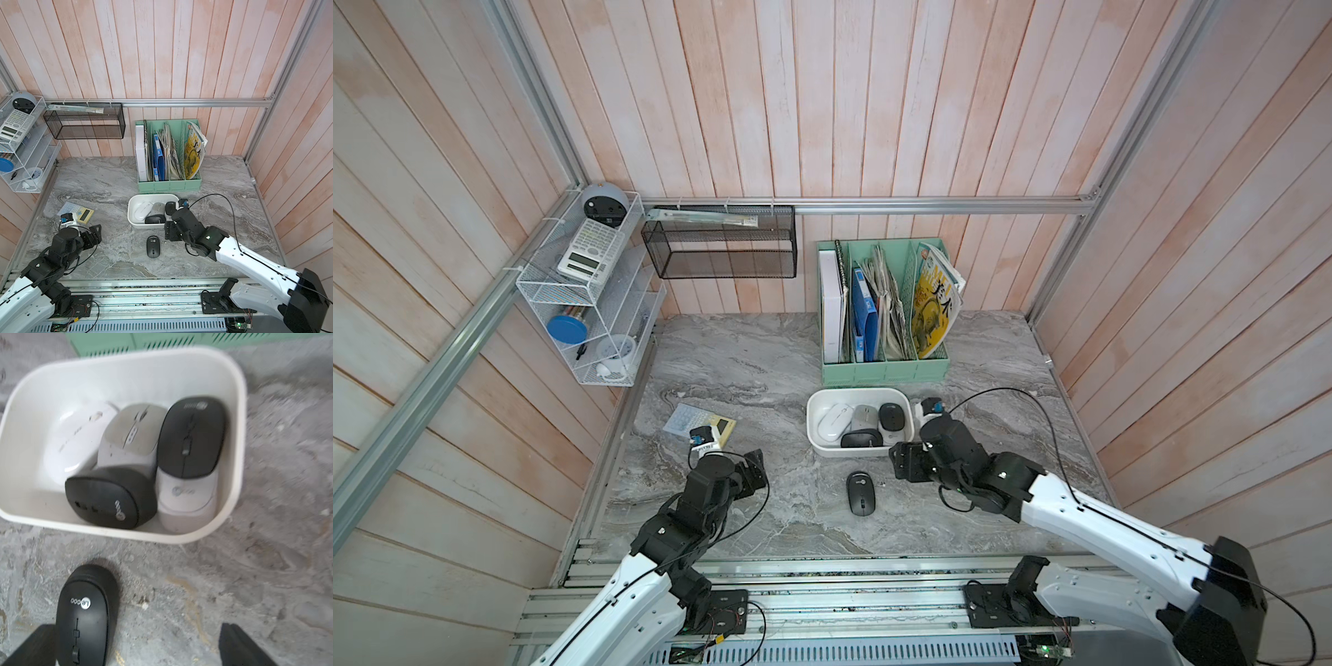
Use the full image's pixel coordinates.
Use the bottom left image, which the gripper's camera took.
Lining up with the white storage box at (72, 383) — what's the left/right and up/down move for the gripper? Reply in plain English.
In the wrist camera view, aligning the jaws with the white storage box at (72, 383) takes a move of 8.1 centimetres to the left and 8.5 centimetres up.

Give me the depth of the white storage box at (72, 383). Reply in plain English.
The z-distance from the camera to the white storage box at (72, 383) is 27.2 centimetres.

